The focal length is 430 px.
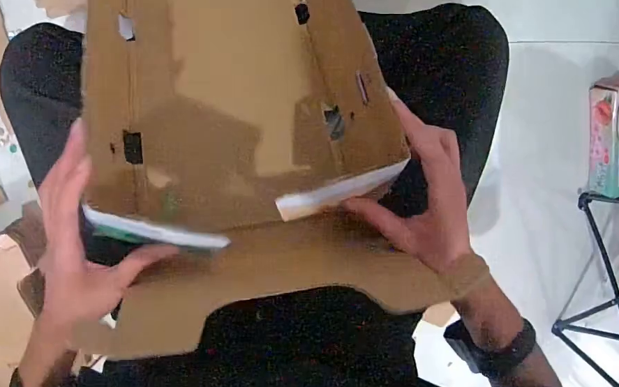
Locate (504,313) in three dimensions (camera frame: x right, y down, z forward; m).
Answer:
(0.201, 0.120, 0.390)

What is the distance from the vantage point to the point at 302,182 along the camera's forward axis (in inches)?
19.38

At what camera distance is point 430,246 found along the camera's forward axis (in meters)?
0.367

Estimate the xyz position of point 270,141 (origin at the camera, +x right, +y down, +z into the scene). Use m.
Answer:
(-0.046, -0.061, 0.502)

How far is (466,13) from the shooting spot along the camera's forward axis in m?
0.521

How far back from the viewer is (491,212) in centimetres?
90.7

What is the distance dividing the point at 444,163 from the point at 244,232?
194mm

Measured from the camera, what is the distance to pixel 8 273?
61.9 cm

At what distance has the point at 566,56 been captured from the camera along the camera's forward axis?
0.783 m

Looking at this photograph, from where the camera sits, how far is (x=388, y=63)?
1.686ft

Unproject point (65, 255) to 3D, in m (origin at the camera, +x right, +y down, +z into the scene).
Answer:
(-0.187, 0.052, 0.293)

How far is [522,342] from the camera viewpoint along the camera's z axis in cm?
39.8

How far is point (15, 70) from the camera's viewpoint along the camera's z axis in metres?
0.425
